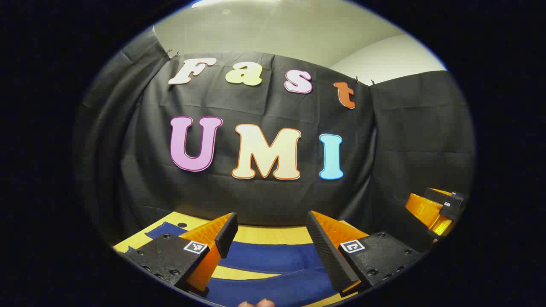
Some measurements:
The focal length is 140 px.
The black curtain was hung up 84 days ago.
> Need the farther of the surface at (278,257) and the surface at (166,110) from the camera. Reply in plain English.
Checking the surface at (278,257) against the surface at (166,110), the farther from the camera turns out to be the surface at (166,110).
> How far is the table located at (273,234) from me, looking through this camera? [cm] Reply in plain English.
The picture puts the table located at (273,234) at a depth of 58 cm.
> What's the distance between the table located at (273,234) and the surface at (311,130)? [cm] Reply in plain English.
The distance separating the table located at (273,234) and the surface at (311,130) is roughly 69 cm.
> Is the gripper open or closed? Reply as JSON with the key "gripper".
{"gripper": "open"}
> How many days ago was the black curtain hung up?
84 days
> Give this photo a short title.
Colorful letters on a black curtain
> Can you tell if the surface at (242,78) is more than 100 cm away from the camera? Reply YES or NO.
NO.
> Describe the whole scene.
A round fisheye view shows a black curtain with large colorful letters spelling "Fast UMI" on it. Below is a yellow surface with blue bands, and two black and orange gripper jaws with square markers reach in from the bottom. Another black and orange object is at the right edge.
